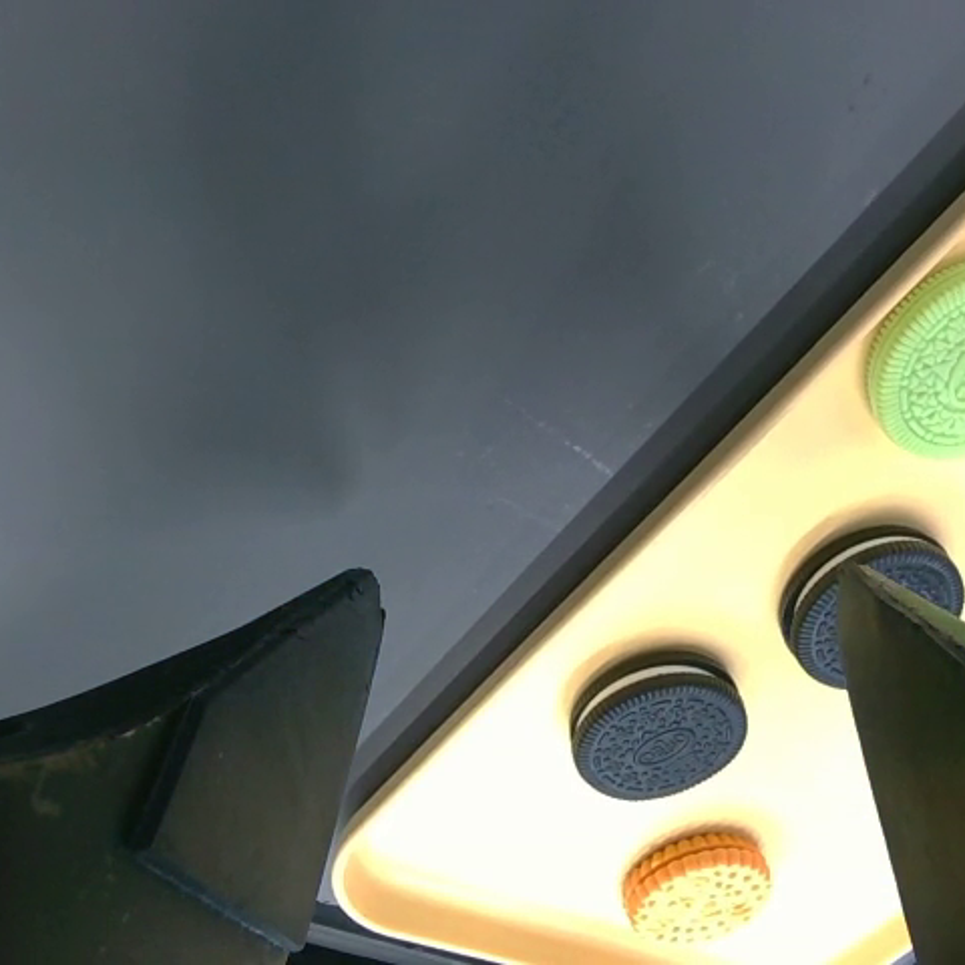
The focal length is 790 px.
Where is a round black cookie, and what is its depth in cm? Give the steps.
Location: (658, 724)
Opposite edges: (574, 753), (738, 698)
Span in pixels = sqrt((738 - 574)^2 + (753 - 698)^2) = 173 px
Physical span ≈ 4.4 cm
Distance from the camera = focal length * physical span / span in pixels = 790 * 4.4 / 173 = 20.1 cm
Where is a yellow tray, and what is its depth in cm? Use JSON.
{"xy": [483, 853], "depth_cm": 23.0}
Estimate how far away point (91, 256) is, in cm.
12.9
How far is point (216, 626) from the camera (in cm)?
17.3
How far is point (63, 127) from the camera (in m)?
0.119
